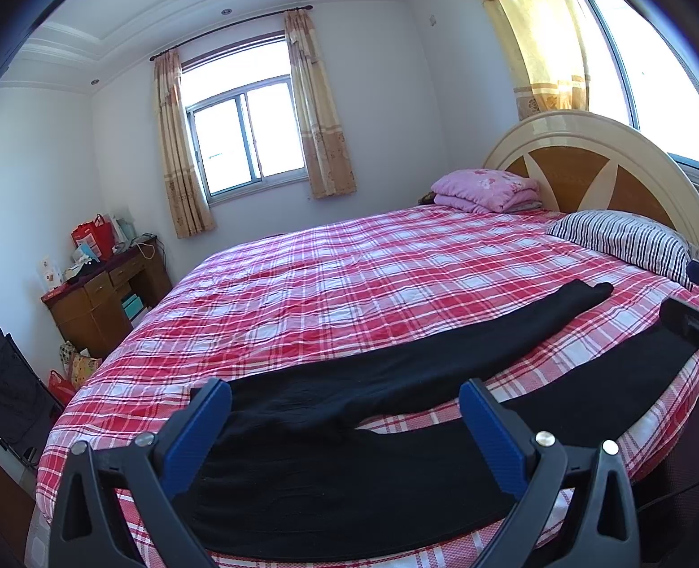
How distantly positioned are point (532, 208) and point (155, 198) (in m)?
2.949

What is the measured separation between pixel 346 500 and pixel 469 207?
4.551 feet

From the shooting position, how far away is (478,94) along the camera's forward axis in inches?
58.08

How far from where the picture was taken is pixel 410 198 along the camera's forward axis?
2.381m

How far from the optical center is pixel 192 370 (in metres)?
0.467

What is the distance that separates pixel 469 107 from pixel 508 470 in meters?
2.304

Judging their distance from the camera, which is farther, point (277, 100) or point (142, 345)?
point (277, 100)

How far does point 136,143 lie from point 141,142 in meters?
0.065

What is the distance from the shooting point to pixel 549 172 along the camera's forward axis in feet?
3.558

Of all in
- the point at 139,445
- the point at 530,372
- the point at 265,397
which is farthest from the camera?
the point at 265,397

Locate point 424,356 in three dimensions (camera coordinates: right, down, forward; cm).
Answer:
(11.8, 11.2, 41.0)

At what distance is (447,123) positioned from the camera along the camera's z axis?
206.9cm

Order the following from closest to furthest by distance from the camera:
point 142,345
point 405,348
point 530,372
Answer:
1. point 530,372
2. point 405,348
3. point 142,345

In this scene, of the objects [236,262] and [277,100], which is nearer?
[236,262]

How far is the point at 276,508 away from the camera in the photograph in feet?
0.696

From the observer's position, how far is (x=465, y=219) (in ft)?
3.788

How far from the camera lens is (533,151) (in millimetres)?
1143

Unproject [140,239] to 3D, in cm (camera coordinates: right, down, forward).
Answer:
(-187.9, -43.3, 193.5)

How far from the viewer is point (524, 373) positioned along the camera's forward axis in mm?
319

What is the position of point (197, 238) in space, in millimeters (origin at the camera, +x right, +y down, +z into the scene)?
(-1401, -441, 2252)

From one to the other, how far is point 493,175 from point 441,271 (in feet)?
2.986

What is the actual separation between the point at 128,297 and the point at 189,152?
1333mm

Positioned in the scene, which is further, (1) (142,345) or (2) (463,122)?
(2) (463,122)
